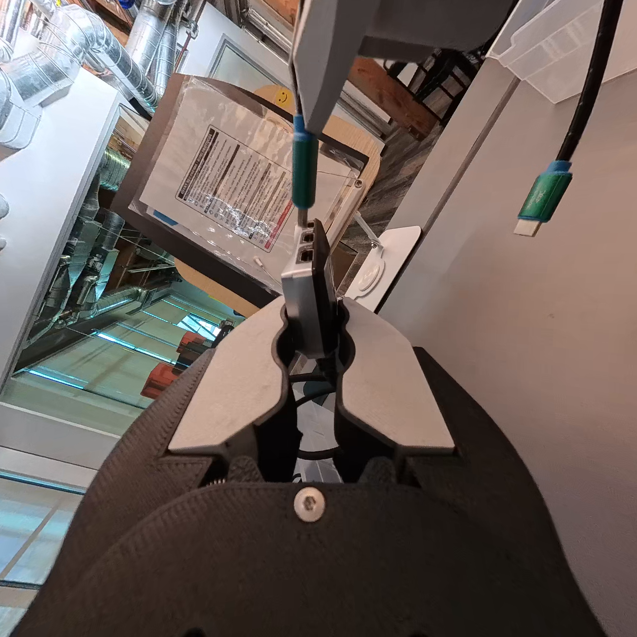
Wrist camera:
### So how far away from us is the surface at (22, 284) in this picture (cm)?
227.6 cm

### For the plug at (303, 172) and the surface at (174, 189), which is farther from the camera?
the surface at (174, 189)

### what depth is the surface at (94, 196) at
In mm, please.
2916 mm

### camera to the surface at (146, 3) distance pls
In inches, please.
95.3 in

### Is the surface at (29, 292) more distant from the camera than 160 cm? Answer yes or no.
yes

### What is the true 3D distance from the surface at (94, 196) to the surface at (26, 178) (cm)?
84.9 cm

